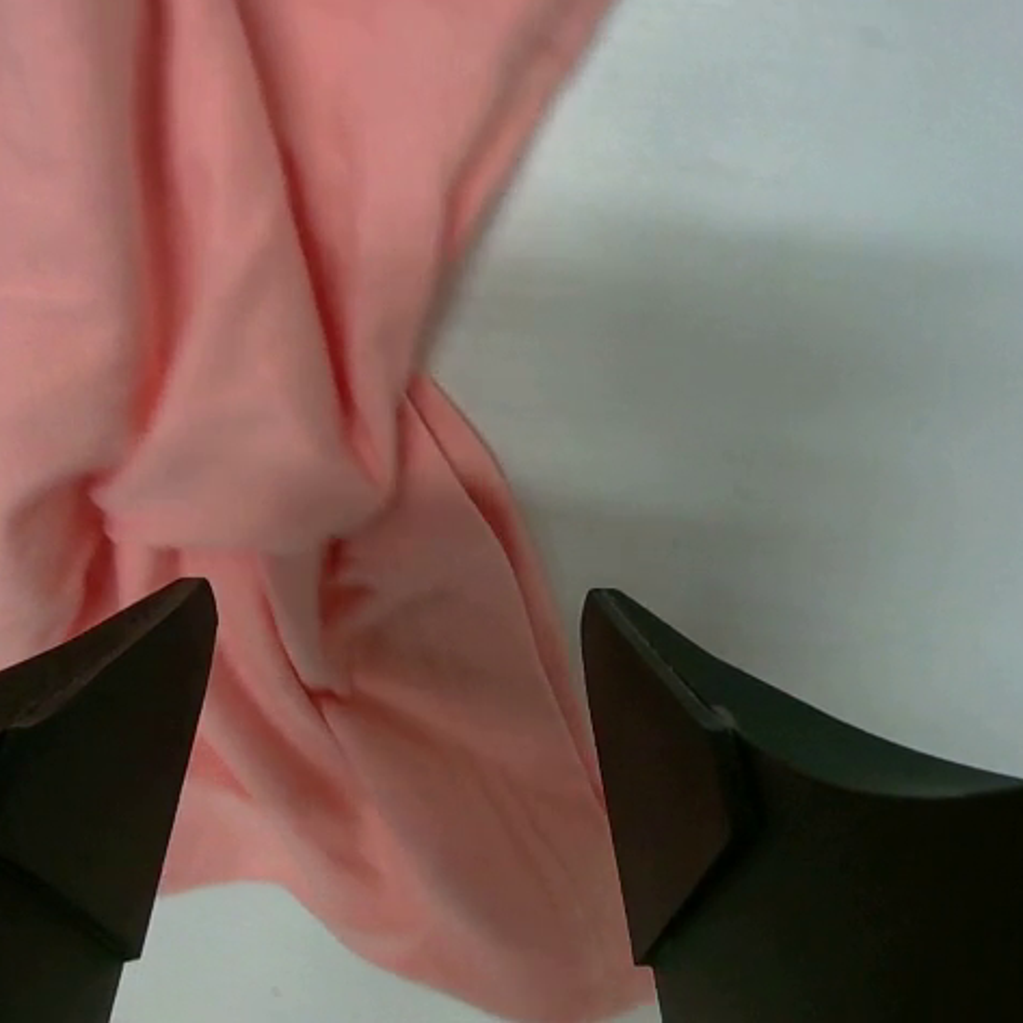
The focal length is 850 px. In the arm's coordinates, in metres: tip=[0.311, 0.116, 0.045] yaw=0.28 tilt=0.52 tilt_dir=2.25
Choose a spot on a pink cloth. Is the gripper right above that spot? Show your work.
Pink cloth: at (96, 254)
Spot straight below the gripper: (430, 545)
Error right in the image ≈ -0.047 m
Error up in the image ≈ 0.059 m
Image right, in the arm's axes = (cos(yaw), sin(yaw)) = (cos(0.28), sin(0.28)) = (0.961, 0.276)
Image up, in the arm's axes = (-sin(yaw), cos(yaw)) = (-0.276, 0.961)
Move = error right × image right + error up × image up = -0.047 × (0.961, 0.276) + 0.059 × (-0.276, 0.961) = (-0.061, 0.044) m
Target = tip + move = (0.311, 0.116) + (-0.061, 0.044) = (0.250, 0.160) m
Length of the move = √((-0.061)² + 0.044²) = 0.075 m
Lined up (within 0.02 m)? 0.075 ≥ 0.02, so no
